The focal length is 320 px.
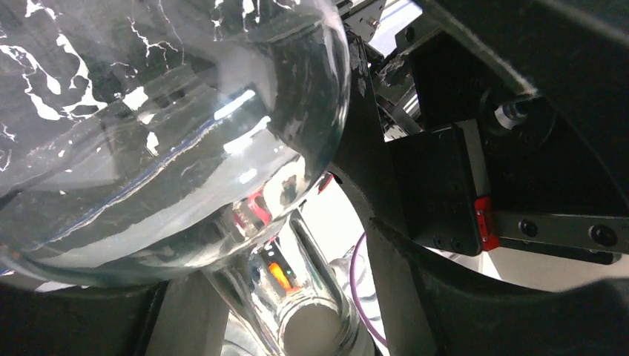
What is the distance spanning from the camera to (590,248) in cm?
8.7

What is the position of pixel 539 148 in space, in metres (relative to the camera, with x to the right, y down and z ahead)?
(0.074, -0.010, 0.102)

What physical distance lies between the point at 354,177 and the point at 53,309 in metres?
0.114

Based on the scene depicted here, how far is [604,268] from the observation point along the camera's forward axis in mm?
94

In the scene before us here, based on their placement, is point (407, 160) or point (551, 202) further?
point (407, 160)

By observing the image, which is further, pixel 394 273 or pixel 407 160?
pixel 407 160

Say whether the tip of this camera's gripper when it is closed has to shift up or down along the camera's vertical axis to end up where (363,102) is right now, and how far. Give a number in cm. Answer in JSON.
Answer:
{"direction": "up", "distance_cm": 5.4}

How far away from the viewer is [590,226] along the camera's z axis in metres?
0.086

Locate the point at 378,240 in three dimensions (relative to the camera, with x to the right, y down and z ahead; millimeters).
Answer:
(28, 24, 128)

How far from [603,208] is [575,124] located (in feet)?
0.183

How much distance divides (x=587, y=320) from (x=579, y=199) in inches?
2.97

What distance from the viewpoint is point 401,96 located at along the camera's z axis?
0.327 metres

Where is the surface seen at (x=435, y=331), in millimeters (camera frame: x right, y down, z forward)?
(29, 34, 72)

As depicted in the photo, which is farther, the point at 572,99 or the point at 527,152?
the point at 527,152

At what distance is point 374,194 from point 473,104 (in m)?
0.054

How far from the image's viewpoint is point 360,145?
144 mm

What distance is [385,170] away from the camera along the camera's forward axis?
0.488 feet

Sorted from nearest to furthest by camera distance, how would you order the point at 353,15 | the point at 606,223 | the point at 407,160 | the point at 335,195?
the point at 606,223 → the point at 407,160 → the point at 353,15 → the point at 335,195

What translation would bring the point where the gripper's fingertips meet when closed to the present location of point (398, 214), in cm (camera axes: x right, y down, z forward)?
(4.4, -0.2, 0.1)

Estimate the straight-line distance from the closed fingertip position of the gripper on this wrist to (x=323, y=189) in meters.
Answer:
0.789

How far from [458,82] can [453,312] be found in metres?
0.090

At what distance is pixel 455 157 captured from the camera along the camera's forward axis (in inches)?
4.59

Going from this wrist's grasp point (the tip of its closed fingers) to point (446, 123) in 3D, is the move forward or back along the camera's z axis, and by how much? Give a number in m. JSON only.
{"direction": "back", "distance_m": 0.020}

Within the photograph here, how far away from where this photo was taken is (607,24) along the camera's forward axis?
41 mm

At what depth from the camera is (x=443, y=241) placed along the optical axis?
132 mm

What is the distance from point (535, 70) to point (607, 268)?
0.084 m

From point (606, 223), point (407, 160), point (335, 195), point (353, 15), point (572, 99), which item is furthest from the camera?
point (335, 195)
